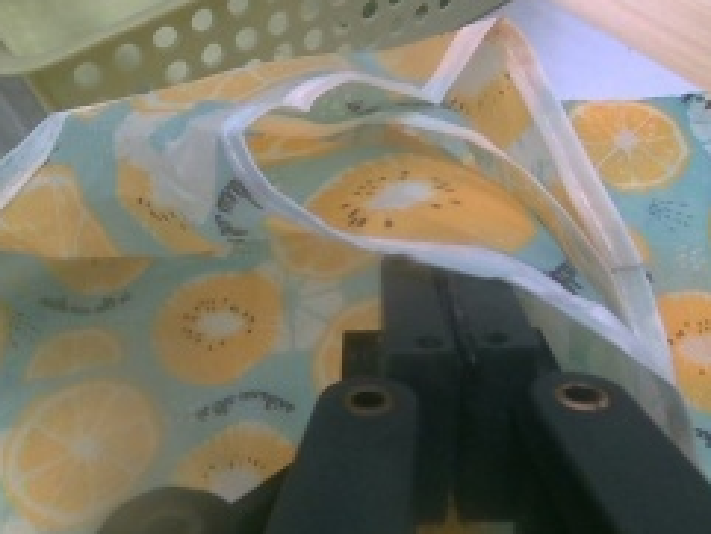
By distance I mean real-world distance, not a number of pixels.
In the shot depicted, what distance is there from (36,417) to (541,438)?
0.679ft

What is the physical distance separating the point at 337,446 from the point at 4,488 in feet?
0.636

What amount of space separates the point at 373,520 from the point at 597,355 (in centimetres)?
7.3

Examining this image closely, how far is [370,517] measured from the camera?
2.11 inches

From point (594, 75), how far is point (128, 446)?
26.1 cm

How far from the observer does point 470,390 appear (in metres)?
0.078

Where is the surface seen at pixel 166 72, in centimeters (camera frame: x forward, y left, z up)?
(24.2, 7.1, 7.3)

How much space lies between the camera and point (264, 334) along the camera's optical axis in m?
0.227

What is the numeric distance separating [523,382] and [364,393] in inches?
0.80

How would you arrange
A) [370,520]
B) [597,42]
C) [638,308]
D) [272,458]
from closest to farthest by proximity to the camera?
[370,520], [638,308], [272,458], [597,42]

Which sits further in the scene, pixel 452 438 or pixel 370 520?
pixel 452 438

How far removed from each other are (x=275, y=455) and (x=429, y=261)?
0.128 meters

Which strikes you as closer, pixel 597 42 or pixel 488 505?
pixel 488 505

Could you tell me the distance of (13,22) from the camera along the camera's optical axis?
355mm

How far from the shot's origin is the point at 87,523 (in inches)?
7.96

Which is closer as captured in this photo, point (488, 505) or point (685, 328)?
point (488, 505)

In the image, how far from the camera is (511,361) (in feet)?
0.255

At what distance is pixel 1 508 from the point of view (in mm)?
208

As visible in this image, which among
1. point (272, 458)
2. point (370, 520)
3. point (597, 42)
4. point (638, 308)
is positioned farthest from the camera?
point (597, 42)

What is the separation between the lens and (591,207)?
133 millimetres

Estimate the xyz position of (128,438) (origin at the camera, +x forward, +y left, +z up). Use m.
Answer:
(0.216, 0.075, -0.057)

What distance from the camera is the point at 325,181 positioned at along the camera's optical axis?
5.99 inches

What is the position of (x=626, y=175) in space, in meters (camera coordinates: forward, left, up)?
(0.259, -0.112, 0.038)
